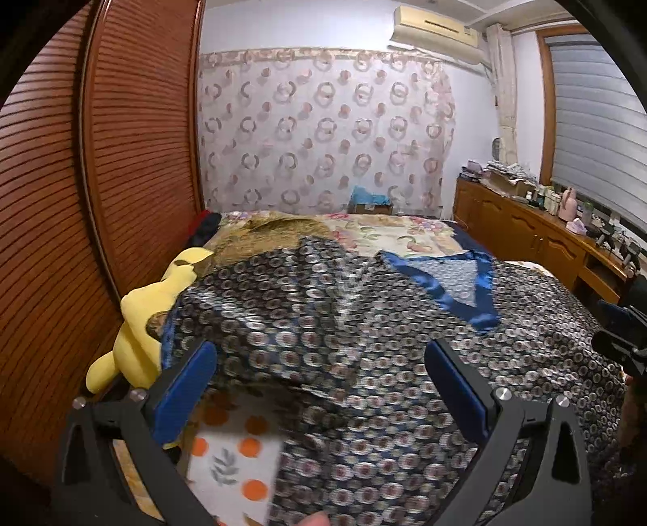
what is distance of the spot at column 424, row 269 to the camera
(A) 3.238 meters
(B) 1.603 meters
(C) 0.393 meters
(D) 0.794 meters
(C)

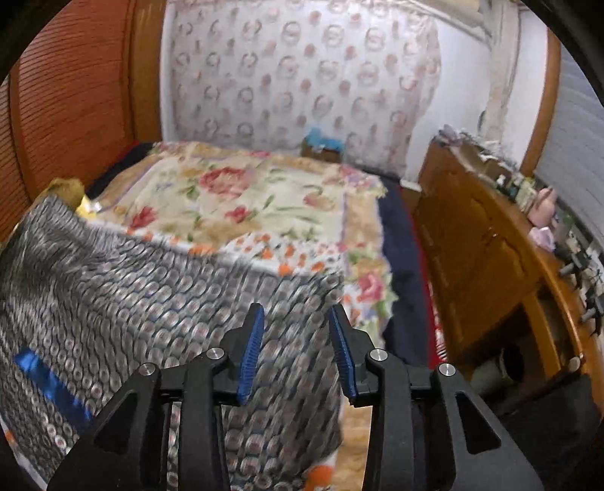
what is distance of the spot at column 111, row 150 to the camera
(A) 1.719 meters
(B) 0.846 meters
(B)

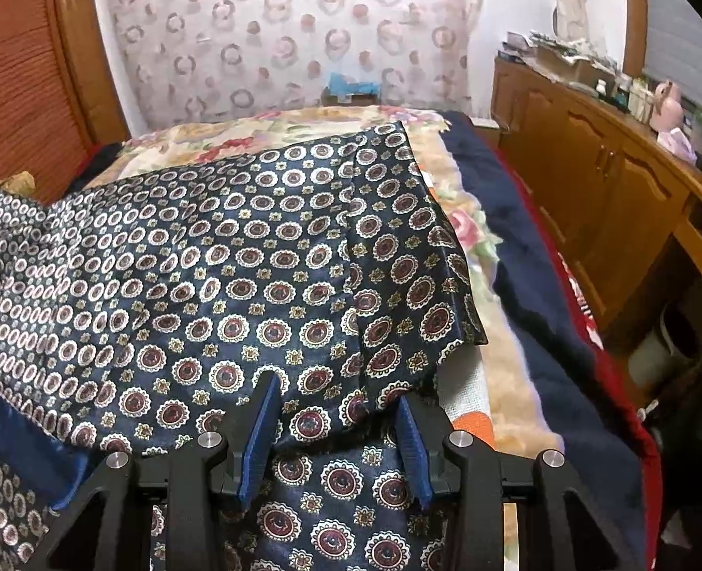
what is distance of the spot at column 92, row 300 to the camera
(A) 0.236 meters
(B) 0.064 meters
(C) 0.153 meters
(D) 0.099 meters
(C)

